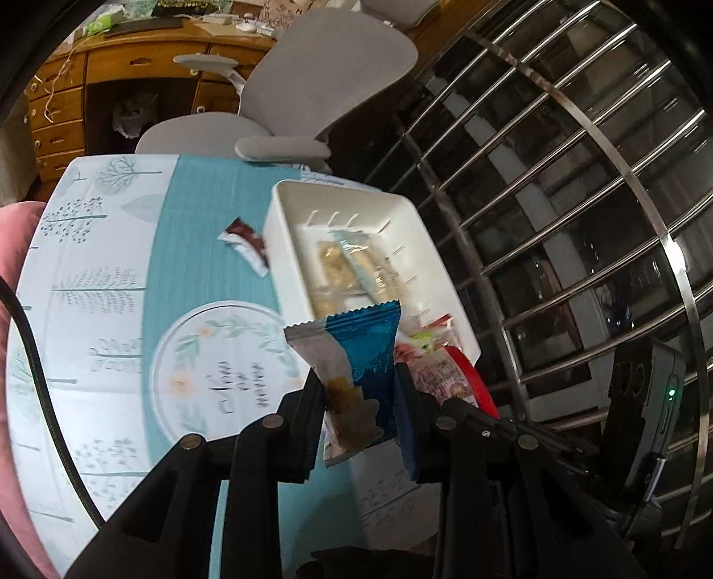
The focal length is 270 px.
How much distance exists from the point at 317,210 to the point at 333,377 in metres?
0.36

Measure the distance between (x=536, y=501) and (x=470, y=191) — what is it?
655 mm

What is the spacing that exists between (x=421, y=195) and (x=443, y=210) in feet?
0.32

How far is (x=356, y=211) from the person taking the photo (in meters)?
0.45

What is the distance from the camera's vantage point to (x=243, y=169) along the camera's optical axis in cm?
42.4

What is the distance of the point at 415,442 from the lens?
0.07m

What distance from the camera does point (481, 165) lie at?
1.761 feet

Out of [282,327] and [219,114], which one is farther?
[219,114]

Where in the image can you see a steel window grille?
(557, 177)

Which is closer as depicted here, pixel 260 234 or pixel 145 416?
pixel 145 416

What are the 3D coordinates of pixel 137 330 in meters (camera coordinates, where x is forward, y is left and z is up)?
(0.244, 0.254, -0.033)

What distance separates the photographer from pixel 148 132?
1.794 feet

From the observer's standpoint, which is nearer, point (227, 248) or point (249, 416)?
point (249, 416)

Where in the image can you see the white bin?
(285, 213)

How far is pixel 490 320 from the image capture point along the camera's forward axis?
1.759ft

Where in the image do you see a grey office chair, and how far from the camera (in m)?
[312, 97], 0.521 m

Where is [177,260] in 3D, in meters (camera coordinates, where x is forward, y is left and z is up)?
(0.304, 0.235, 0.054)

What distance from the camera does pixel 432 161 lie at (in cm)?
65.0

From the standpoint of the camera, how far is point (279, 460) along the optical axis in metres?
0.07

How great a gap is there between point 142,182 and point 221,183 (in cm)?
14.1
